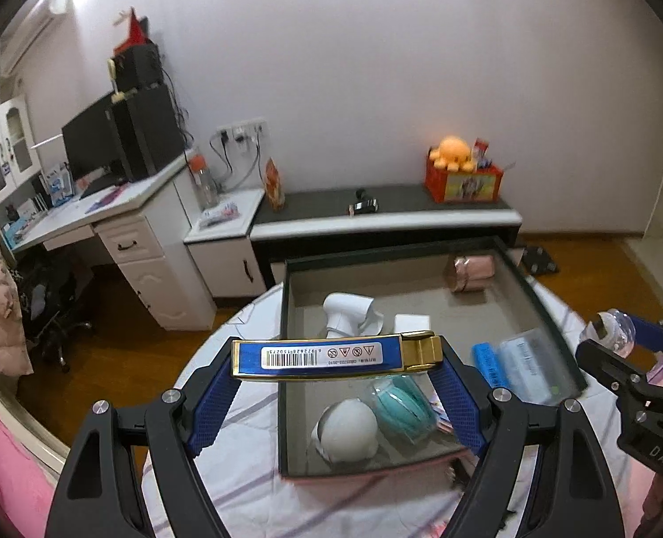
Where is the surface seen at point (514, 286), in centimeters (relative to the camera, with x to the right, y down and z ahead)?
(22.4, 2.2, 28.0)

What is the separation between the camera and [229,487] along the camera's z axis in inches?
6.87

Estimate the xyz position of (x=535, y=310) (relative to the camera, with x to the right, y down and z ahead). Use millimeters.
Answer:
(226, 47, 239)

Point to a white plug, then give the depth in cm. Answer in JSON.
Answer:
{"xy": [347, 314], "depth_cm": 26.3}

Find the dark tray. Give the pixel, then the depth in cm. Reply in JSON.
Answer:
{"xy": [303, 403], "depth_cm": 24.0}

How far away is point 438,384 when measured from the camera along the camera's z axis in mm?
94

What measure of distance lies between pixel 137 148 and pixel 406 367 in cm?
116.5

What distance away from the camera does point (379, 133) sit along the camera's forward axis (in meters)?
1.12

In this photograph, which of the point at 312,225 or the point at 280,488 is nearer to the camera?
the point at 280,488

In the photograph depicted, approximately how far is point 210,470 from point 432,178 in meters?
1.27

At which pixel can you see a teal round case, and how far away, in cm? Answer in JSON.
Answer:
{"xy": [402, 407], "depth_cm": 18.7}

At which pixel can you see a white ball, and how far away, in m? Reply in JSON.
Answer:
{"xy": [347, 427], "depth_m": 0.163}

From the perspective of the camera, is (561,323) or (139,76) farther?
(139,76)

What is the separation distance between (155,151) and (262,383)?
1.06 meters

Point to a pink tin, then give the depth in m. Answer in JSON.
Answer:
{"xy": [471, 272], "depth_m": 0.297}

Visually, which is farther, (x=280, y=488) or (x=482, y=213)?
(x=482, y=213)

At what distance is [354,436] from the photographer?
16.1 cm

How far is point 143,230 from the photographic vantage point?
80.6 centimetres

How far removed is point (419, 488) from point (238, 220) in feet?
3.58

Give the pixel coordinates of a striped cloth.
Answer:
[252, 498]

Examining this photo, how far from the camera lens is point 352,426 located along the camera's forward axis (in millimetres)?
164

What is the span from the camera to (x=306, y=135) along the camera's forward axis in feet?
3.68

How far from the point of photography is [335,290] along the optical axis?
0.34 meters
